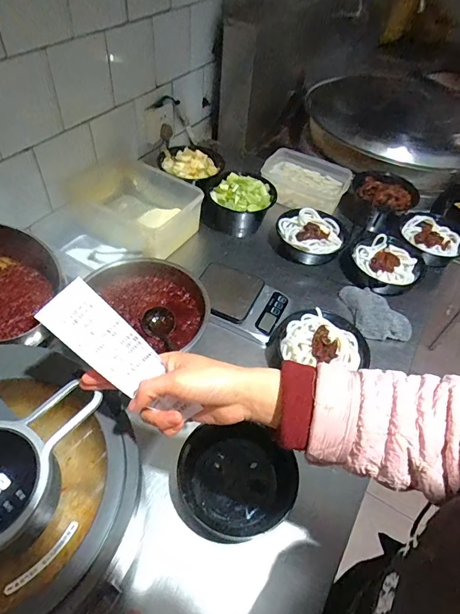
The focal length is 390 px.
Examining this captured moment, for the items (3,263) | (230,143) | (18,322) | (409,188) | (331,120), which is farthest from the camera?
(331,120)

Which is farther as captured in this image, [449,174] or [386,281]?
[449,174]

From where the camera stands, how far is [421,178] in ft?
3.864

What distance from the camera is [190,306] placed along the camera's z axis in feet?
2.470

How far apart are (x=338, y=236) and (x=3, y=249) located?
738mm

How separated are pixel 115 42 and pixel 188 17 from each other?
25.0 cm

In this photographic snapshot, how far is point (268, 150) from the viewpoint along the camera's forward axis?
1450 mm

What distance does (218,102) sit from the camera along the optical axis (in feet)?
4.151

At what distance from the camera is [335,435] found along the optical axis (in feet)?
1.183

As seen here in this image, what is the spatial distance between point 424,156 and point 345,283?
0.544 metres

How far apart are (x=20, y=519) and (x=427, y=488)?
0.355m

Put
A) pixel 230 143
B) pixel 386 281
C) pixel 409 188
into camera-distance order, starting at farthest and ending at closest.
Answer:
pixel 230 143, pixel 409 188, pixel 386 281

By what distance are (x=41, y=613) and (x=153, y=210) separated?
0.846 m

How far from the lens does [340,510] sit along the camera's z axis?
27.96 inches

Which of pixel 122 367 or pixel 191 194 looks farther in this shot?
pixel 191 194

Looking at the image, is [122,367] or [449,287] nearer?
[122,367]

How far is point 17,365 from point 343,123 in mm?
1411

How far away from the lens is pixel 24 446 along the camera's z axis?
1.221 feet

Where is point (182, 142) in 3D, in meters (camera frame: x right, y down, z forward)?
(-0.144, -0.496, 1.175)

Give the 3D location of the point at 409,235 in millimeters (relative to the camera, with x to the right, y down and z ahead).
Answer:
(474, -190, 1031)

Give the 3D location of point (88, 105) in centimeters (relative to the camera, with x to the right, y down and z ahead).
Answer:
(-31.4, -44.5, 86.3)

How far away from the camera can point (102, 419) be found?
0.452 meters

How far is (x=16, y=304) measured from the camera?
2.188 ft
